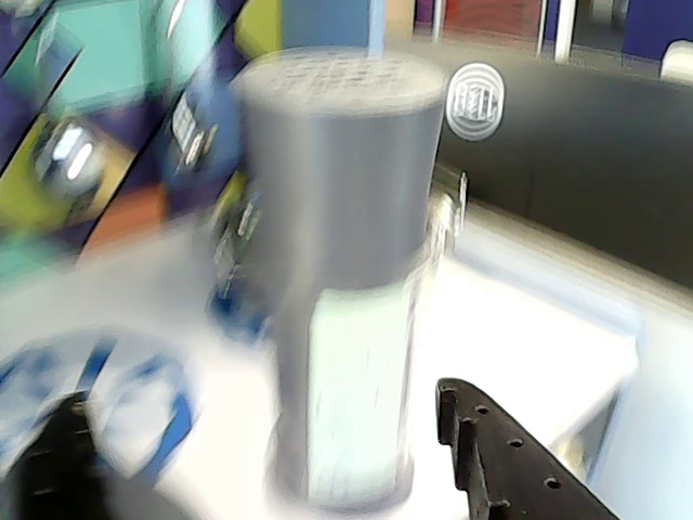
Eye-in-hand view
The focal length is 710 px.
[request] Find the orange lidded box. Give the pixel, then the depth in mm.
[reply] I can't see the orange lidded box here.
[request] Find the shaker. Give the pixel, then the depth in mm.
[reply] (344,282), 156 millimetres
